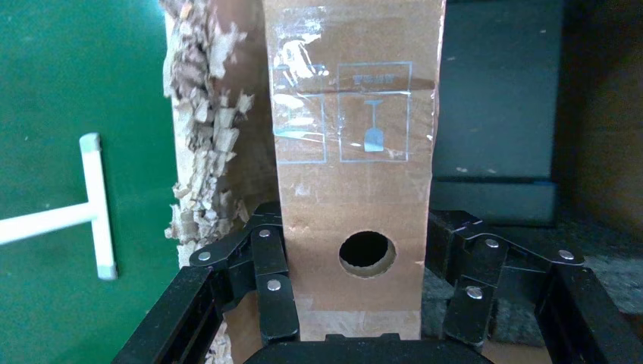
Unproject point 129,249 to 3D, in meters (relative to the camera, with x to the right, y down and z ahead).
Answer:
(-0.234, 0.076, 0.397)

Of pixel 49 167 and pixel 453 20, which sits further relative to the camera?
pixel 49 167

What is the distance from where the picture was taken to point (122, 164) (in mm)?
373

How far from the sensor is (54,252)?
42.0cm

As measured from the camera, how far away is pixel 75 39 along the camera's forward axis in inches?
13.81

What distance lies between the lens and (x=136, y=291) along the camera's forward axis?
0.41 meters

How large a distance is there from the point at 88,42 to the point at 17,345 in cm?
44.2

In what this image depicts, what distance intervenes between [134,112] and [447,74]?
321 mm

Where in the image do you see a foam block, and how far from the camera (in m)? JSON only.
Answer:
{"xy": [496, 114], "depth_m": 0.280}

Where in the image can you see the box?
[353, 175]

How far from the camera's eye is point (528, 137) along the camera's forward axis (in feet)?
0.92

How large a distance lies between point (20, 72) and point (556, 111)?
0.55 metres

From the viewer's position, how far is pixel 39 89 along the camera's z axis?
14.71 inches

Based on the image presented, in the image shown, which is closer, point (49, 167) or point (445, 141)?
point (445, 141)

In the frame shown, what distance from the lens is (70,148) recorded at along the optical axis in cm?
38.2

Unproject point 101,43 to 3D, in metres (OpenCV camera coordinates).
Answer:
(-0.234, -0.151, 0.346)

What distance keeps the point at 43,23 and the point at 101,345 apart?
401mm

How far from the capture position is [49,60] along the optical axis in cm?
36.3

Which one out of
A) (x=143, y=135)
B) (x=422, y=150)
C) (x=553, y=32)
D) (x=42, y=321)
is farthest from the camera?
(x=42, y=321)
